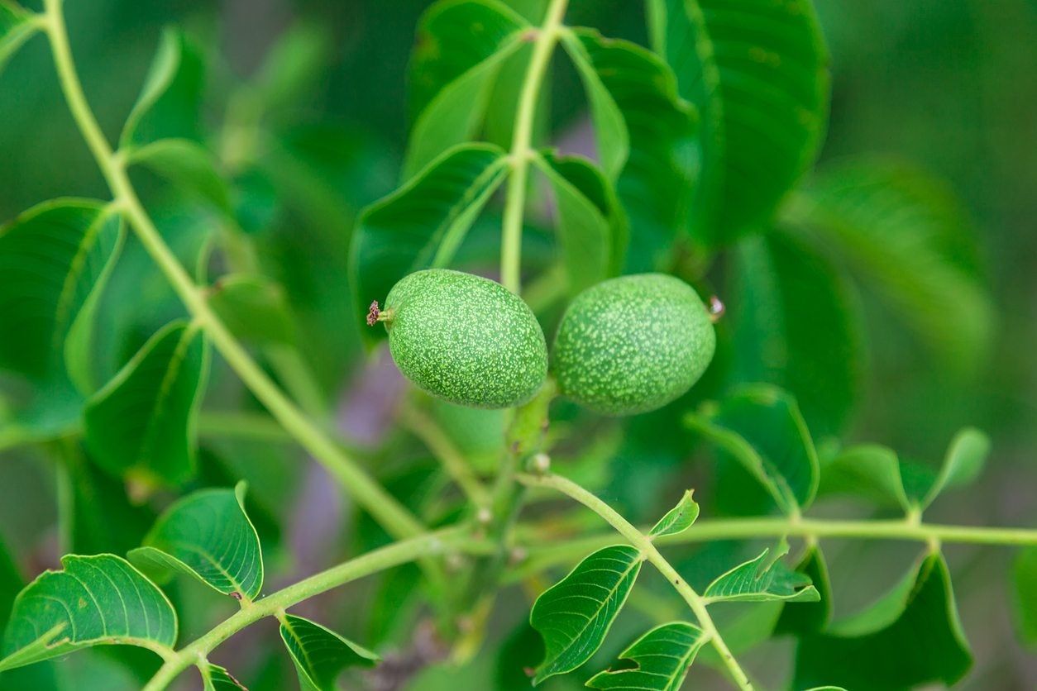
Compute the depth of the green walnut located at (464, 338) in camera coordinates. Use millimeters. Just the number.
290
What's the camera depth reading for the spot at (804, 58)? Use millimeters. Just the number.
367
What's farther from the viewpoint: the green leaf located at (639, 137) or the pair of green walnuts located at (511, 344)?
green leaf
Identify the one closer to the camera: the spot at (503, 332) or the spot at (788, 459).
spot at (503, 332)
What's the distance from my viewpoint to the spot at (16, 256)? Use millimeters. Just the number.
361
